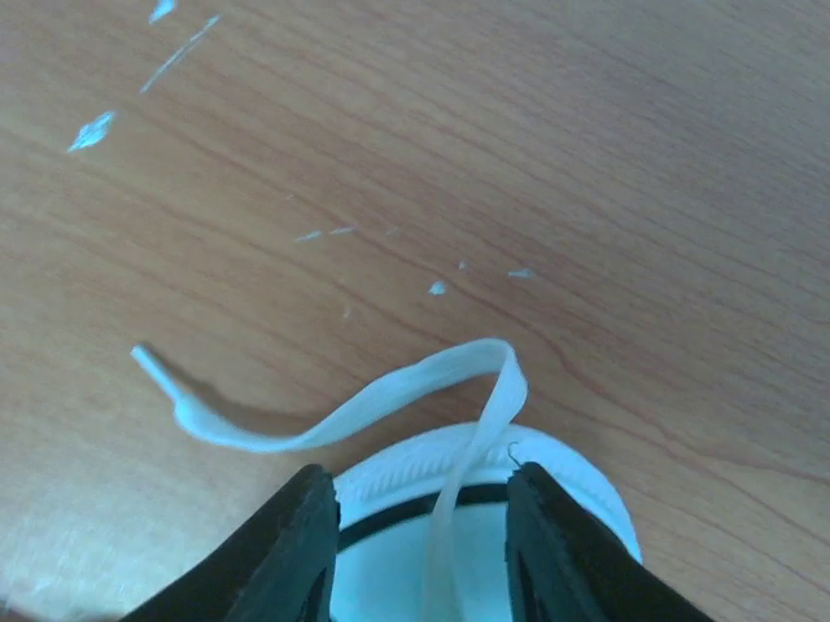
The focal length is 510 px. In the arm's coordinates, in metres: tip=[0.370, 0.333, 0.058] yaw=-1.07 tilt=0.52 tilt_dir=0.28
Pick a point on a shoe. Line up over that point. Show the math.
Shoe: at (483, 521)
Where the gripper would land: (411, 464)
Gap right in the image ≈ 0.015 m
Gap up in the image ≈ -0.010 m
Image right, in the arm's axes = (cos(yaw), sin(yaw)) = (cos(-1.07), sin(-1.07)) = (0.480, -0.877)
Image up, in the arm's axes = (-sin(yaw), cos(yaw)) = (0.877, 0.480)
Move = gap right × image right + gap up × image up = 0.015 × (0.480, -0.877) + (-0.010) × (0.877, 0.480) = (-0.002, -0.018) m
Goal = tip + move = (0.370, 0.333) + (-0.002, -0.018) = (0.368, 0.315) m
Distance to move = √((-0.002)² + (-0.018)²) = 0.018 m
Already lined up (within 0.02 m)? 0.018 < 0.02, so yes
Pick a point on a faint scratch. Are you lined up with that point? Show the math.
Faint scratch: at (94, 132)
Where the gripper would land: (411, 464)
Gap right in the image ≈ -0.082 m
Gap up in the image ≈ 0.083 m
Image right, in the arm's axes = (cos(yaw), sin(yaw)) = (cos(-1.07), sin(-1.07)) = (0.480, -0.877)
Image up, in the arm's axes = (-sin(yaw), cos(yaw)) = (0.877, 0.480)
Move = gap right × image right + gap up × image up = -0.082 × (0.480, -0.877) + 0.083 × (0.877, 0.480) = (0.033, 0.112) m
Goal = tip + move = (0.370, 0.333) + (0.033, 0.112) = (0.403, 0.445) m
Distance to move = √(0.033² + 0.112²) = 0.117 m
Lined up (within 0.02 m)? 0.117 ≥ 0.02, so no
